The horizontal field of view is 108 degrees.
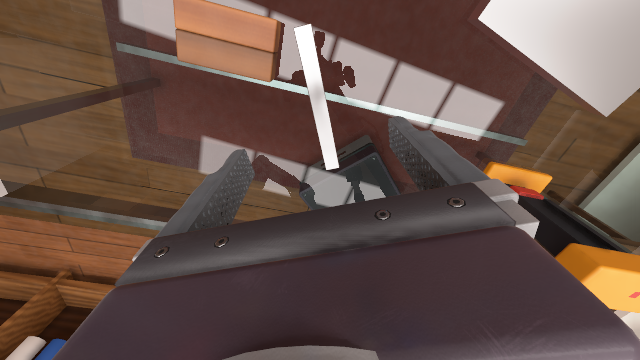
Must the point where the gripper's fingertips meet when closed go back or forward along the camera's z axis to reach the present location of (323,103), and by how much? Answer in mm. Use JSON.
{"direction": "forward", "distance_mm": 111}

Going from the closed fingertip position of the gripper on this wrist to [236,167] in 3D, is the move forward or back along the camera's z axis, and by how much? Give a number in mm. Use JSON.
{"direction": "back", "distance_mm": 23}

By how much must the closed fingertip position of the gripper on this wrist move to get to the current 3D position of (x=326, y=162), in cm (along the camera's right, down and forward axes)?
(1.1, 0.0, 15.3)

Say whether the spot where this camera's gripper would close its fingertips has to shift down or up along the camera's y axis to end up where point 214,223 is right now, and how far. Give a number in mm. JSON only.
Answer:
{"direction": "down", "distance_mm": 48}

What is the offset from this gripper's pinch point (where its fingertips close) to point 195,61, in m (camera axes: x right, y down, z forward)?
(-0.131, -0.101, 0.066)

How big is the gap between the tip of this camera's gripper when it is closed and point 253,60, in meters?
0.14

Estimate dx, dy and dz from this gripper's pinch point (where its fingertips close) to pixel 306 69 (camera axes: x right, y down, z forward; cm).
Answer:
(-1.4, -10.5, 9.2)

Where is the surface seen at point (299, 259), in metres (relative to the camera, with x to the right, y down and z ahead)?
(-0.005, 0.020, 0.060)

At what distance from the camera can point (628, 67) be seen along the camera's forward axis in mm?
264

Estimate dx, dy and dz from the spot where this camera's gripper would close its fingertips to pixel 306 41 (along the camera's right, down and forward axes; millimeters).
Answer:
(-13, -129, 77)

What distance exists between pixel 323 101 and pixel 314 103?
0.01 metres

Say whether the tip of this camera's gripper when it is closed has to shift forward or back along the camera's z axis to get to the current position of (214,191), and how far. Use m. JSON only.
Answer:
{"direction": "back", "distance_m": 0.053}

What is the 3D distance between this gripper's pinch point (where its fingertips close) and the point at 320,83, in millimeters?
135

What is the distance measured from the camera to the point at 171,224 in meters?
0.11

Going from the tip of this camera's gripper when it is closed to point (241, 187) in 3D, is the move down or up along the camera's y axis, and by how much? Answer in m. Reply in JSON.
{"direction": "down", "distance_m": 0.030}

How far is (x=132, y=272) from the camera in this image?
0.232 ft

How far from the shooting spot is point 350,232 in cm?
6.5

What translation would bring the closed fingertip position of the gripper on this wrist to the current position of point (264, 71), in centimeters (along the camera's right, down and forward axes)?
(-5.9, -9.3, 7.2)

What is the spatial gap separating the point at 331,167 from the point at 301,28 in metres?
0.17
